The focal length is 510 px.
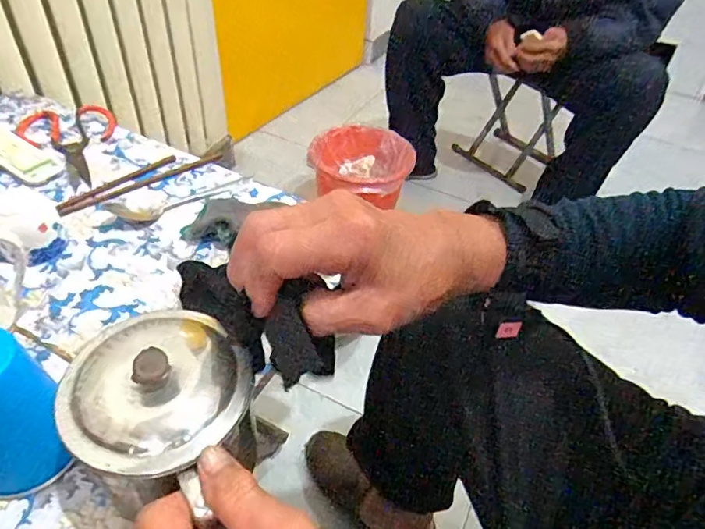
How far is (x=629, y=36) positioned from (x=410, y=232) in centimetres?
121.4

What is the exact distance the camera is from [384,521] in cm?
77.2

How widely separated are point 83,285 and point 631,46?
1.292 m

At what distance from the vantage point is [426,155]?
1.577m

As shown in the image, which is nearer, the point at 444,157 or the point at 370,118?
the point at 444,157

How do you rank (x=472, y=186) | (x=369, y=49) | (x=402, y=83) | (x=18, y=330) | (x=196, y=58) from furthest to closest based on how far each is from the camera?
(x=369, y=49) → (x=472, y=186) → (x=402, y=83) → (x=196, y=58) → (x=18, y=330)

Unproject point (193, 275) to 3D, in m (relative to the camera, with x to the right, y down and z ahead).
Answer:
(-0.146, 0.010, 0.466)

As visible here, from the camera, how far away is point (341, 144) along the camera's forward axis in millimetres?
1333

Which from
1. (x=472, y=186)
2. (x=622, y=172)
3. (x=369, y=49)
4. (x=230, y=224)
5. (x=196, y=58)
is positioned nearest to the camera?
(x=230, y=224)

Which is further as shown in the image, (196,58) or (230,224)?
(196,58)

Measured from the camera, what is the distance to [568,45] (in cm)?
120.6

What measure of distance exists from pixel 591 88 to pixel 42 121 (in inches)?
49.35

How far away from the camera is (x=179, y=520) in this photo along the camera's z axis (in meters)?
0.254

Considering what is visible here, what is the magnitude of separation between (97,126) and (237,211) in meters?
0.286

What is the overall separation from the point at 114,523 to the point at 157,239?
290 millimetres

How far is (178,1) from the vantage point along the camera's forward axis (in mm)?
1028

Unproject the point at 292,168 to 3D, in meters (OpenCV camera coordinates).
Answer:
(-0.206, -0.326, 1.725)

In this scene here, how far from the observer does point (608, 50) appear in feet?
4.019

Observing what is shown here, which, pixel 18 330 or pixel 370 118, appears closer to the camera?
pixel 18 330

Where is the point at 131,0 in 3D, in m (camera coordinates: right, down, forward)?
(-0.415, -0.496, 0.950)

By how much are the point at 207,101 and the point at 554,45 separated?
2.732ft

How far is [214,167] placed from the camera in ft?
2.111

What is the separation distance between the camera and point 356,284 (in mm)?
296
